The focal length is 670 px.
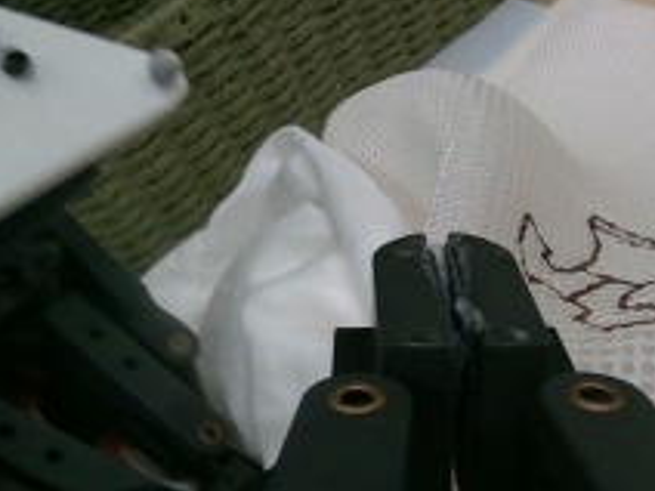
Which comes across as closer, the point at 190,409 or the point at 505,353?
the point at 505,353

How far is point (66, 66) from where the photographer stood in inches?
4.30

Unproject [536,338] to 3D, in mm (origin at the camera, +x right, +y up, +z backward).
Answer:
(25, -11, -78)

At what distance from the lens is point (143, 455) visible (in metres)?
0.16

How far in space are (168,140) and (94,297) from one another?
185 millimetres

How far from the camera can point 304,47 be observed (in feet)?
1.18

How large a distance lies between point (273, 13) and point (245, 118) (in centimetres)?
5.3

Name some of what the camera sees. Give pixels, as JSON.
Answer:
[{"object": "white cloth", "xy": [257, 285]}]

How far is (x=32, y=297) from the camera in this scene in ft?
0.48

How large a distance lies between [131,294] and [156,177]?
0.19 metres

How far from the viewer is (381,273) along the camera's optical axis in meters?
0.10

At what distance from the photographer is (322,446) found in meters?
0.07

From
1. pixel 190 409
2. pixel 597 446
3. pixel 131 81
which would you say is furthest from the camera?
pixel 190 409

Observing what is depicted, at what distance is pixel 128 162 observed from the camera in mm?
320

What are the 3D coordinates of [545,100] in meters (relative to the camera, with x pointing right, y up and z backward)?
(0.122, 0.081, -0.366)

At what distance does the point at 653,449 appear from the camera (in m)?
0.06

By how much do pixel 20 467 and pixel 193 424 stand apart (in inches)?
1.36

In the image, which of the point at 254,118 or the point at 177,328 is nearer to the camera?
the point at 177,328
